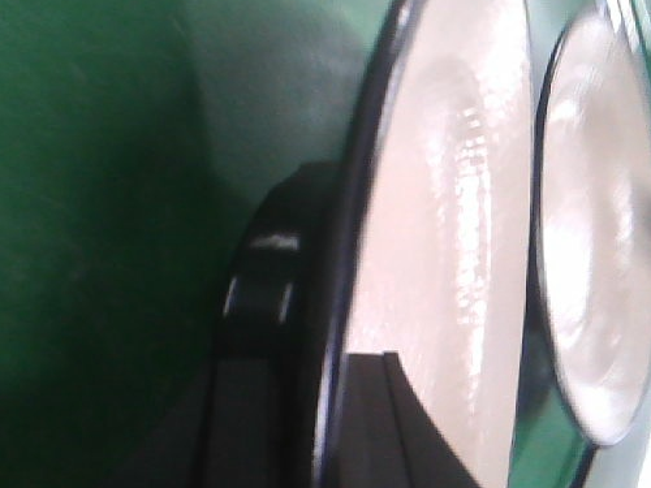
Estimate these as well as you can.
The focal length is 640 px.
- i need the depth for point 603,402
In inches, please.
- 14.4 in from the camera.
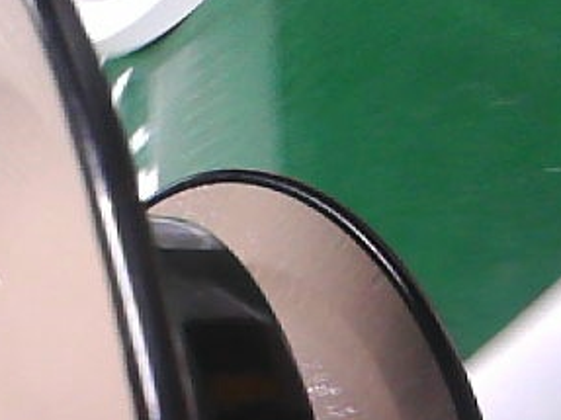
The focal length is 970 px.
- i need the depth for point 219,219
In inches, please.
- 10.2 in from the camera.
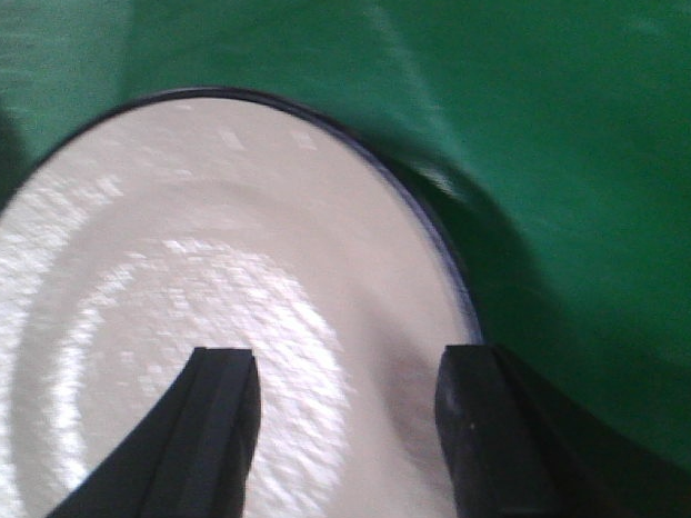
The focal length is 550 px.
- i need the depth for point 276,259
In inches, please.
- 7.7 in from the camera.
